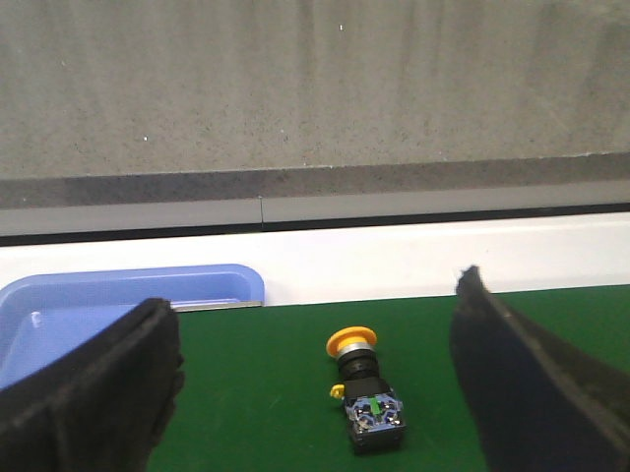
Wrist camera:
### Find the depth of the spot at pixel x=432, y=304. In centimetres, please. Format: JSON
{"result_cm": 41.2}

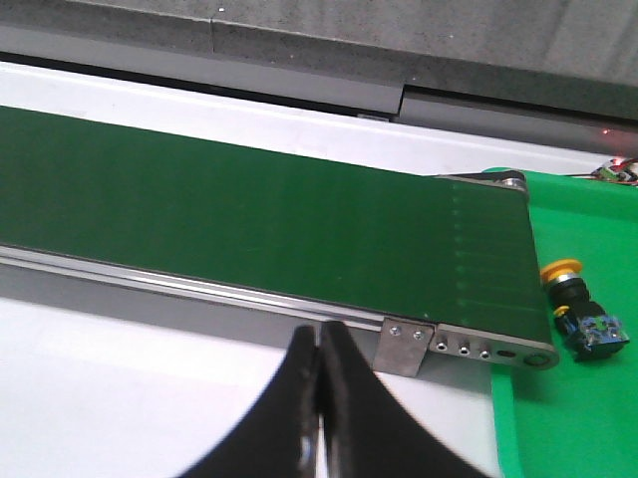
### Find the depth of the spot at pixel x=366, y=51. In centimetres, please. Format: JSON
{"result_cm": 52.7}

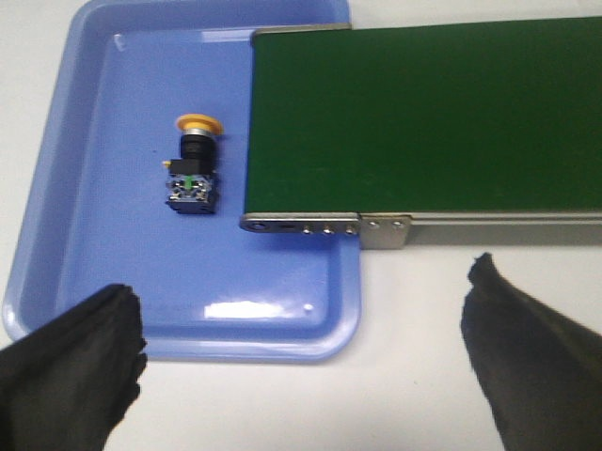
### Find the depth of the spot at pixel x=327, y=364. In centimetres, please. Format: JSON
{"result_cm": 32.8}

